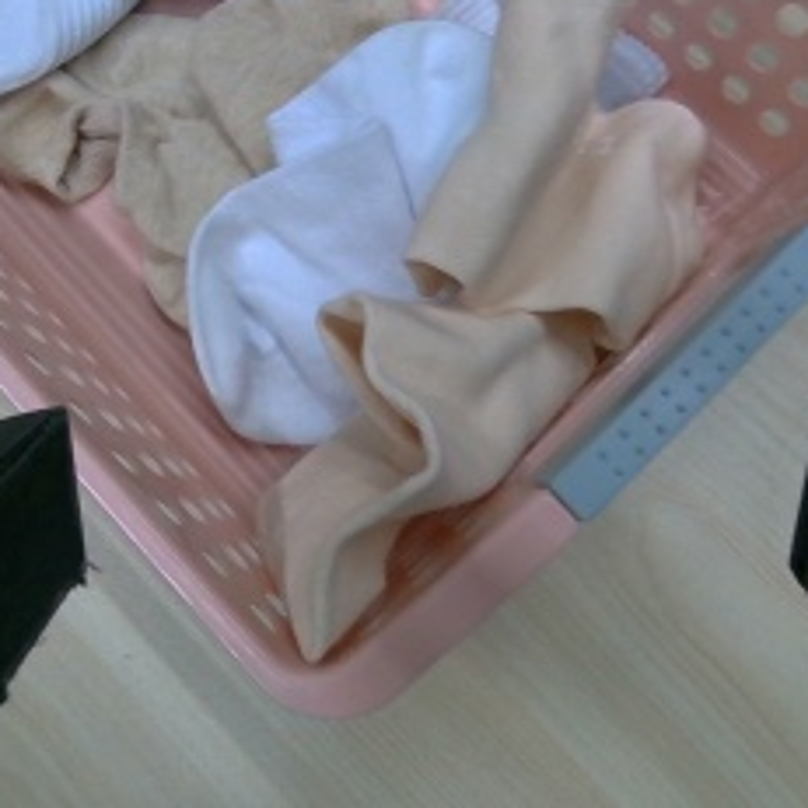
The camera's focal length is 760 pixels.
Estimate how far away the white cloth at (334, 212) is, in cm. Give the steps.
Actual span ≈ 12.2 cm
Edge pixels: (225, 412), (439, 22)
Span in pixels = √((439 - 225)² + (412 - 22)²) = 445 px
Depth = focal length × actual span / span in pixels = 760 × 12.2 / 445 = 20.8 cm
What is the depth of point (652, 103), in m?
0.223
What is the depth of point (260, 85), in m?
0.228
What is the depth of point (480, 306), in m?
0.185
